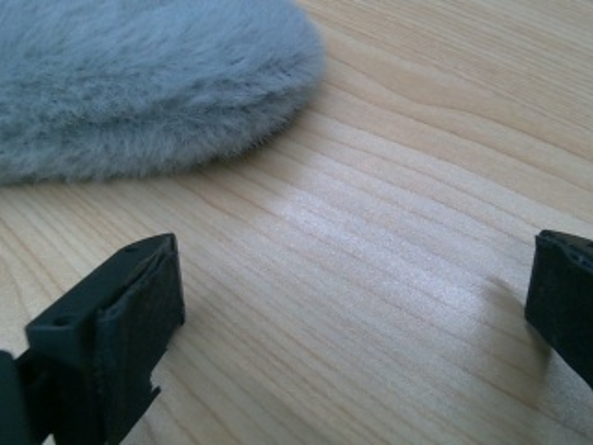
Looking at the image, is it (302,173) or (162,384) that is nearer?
(162,384)

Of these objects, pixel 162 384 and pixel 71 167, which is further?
pixel 71 167

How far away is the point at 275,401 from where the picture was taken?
0.306 feet

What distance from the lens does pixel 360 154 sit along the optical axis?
124mm

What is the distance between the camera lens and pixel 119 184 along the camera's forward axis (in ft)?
0.402

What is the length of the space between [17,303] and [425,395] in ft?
0.343

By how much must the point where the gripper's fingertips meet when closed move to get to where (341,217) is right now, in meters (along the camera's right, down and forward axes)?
(-0.002, -0.008, 0.002)

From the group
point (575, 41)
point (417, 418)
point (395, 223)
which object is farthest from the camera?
point (575, 41)

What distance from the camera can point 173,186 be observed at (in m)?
0.122

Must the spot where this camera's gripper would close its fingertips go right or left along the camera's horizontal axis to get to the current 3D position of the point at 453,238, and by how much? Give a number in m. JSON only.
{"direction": "right", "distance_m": 0.028}

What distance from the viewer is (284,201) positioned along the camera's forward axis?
11.7 cm

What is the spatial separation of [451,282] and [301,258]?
40 mm

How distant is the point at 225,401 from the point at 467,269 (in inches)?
2.73

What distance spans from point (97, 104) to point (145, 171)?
0.028 m

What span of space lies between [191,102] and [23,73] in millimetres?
37

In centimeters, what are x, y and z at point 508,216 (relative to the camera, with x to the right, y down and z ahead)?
(6.1, -0.2, 11.2)

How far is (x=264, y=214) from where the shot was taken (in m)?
0.116

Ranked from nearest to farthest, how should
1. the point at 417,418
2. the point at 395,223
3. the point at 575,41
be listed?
the point at 417,418 < the point at 395,223 < the point at 575,41

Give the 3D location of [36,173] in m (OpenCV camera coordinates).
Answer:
(-0.075, -0.014, 0.120)

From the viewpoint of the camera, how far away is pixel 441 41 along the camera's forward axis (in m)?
0.146

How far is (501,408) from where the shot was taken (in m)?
0.090

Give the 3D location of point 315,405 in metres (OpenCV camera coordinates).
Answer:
(0.005, 0.042, 0.092)

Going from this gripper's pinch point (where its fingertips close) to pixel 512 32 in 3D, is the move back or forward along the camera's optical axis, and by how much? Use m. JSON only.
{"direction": "forward", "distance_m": 0.035}

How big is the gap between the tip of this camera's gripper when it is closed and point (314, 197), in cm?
1.8

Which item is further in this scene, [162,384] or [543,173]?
[543,173]

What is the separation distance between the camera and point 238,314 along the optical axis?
10.3 centimetres
